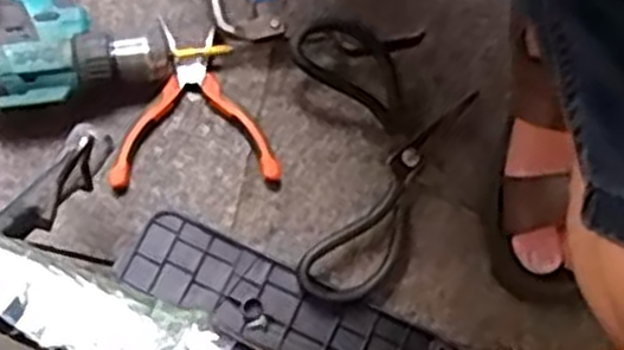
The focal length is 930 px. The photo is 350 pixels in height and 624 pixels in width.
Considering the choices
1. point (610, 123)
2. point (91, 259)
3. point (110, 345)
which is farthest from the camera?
point (91, 259)

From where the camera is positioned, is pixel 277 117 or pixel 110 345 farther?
pixel 277 117

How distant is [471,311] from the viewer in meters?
0.678

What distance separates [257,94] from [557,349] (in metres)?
0.279

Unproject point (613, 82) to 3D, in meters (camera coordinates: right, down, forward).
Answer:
(0.124, -0.039, 0.399)

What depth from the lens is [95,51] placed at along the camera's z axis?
0.657 metres

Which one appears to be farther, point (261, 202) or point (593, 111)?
point (261, 202)

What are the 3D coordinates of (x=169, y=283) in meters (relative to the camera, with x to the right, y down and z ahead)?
(-0.102, 0.078, 0.662)

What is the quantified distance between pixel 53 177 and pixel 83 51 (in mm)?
123

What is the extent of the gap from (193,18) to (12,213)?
0.244m

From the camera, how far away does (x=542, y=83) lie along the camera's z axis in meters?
0.709

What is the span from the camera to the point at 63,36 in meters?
0.657

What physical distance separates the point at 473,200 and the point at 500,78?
98 mm

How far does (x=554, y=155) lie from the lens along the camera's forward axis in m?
0.651

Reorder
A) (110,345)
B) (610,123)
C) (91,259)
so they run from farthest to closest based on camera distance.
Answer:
(91,259) > (610,123) > (110,345)

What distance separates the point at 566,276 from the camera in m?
0.664

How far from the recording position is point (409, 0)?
73.1 centimetres

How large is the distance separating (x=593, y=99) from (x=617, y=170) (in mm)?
43

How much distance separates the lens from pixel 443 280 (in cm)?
68.2

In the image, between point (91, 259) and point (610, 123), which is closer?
point (610, 123)

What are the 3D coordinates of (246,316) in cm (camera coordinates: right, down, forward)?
(-4.6, 9.9, 65.8)

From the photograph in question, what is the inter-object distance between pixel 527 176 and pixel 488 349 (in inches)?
4.87

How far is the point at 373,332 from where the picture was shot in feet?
2.187
